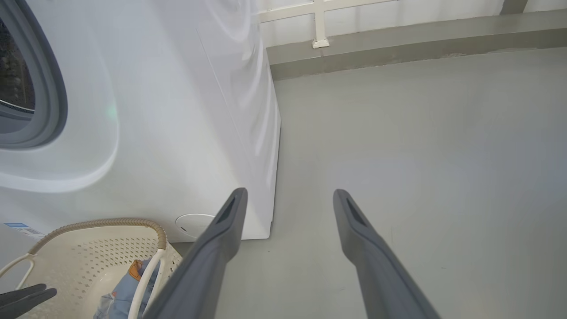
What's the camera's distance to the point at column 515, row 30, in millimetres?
762mm.
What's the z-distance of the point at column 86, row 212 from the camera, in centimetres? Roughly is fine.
37cm.
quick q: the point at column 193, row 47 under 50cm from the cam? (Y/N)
Y.
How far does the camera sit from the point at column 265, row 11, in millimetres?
840mm.
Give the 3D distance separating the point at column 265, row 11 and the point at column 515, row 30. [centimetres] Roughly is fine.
94cm.
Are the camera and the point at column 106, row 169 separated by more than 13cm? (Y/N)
Y.
